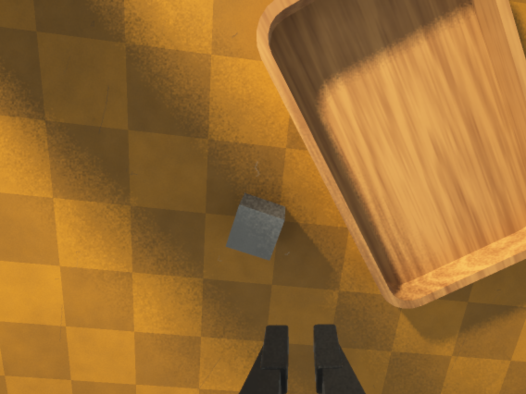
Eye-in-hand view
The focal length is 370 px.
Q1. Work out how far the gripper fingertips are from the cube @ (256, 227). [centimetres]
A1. Roughly 8.0 centimetres.

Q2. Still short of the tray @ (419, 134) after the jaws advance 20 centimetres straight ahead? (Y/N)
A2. N.

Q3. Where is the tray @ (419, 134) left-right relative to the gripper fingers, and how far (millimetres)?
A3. Right by 73 millimetres.

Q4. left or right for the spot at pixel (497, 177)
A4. Right.

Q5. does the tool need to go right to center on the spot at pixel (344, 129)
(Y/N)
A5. Y.

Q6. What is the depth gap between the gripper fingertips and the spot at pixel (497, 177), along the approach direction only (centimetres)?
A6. Roughly 10.0 centimetres.

